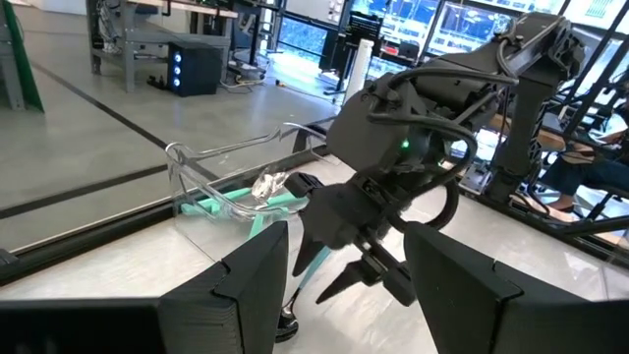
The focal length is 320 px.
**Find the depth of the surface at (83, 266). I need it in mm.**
335 mm

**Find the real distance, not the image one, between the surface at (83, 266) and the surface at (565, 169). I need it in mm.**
2384 mm

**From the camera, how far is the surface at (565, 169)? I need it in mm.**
1927 mm

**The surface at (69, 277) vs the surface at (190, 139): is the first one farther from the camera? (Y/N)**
N

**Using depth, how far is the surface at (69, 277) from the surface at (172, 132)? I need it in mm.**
2429 mm

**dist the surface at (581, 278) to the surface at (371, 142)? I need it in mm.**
557 mm

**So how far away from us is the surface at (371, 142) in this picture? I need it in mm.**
239 mm

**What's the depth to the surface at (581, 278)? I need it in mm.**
548 mm

